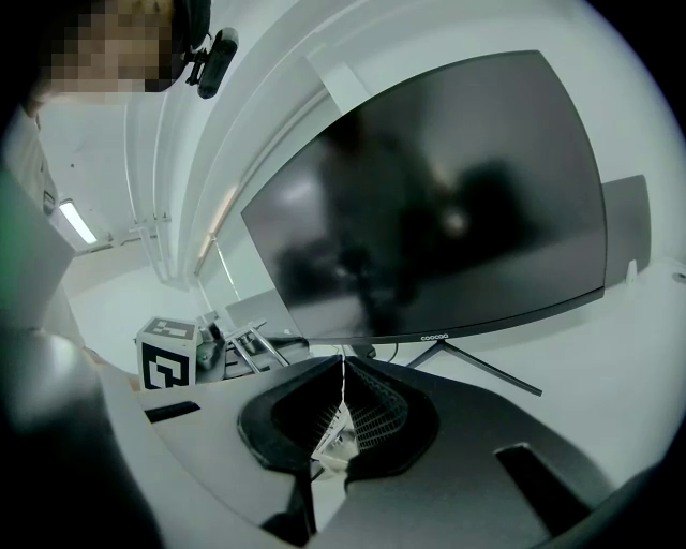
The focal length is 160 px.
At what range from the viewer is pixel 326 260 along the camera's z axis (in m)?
0.27

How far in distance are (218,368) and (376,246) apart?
239 mm

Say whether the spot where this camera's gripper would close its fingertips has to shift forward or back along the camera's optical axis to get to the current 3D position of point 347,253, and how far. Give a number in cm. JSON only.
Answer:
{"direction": "forward", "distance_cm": 13.7}

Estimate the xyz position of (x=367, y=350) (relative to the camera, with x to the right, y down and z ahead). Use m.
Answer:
(0.060, 0.196, 0.393)

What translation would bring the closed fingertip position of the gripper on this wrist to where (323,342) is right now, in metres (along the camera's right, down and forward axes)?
(-0.041, 0.105, 0.250)

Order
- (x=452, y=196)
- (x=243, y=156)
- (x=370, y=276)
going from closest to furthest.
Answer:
(x=452, y=196), (x=370, y=276), (x=243, y=156)

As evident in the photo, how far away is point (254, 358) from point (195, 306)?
146.11 inches

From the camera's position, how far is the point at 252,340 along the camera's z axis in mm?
184

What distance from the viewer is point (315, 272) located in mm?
287

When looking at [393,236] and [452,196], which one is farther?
[393,236]

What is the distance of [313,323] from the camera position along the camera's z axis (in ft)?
1.13

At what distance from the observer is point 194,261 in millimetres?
2021

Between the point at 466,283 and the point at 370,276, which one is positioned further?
the point at 370,276

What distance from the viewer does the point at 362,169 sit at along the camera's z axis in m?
0.19

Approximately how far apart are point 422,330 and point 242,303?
0.95 m

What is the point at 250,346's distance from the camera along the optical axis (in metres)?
0.18

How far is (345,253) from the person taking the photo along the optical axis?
245 mm

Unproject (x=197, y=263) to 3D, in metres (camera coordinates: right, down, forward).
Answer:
(-2.389, -0.180, 2.117)

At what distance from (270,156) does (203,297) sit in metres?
3.18

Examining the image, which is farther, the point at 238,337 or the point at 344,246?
the point at 344,246

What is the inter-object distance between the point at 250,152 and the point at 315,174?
3.046 feet

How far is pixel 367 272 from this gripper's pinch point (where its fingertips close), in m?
0.15

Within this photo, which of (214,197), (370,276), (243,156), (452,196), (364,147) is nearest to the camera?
(452,196)

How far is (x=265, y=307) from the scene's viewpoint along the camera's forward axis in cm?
72.2

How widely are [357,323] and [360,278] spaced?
91 millimetres

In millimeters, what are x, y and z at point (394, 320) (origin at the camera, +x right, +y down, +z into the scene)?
(82, 74, 249)

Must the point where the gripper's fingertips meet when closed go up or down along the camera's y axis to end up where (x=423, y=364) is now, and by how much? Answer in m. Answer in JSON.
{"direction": "down", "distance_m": 0.135}
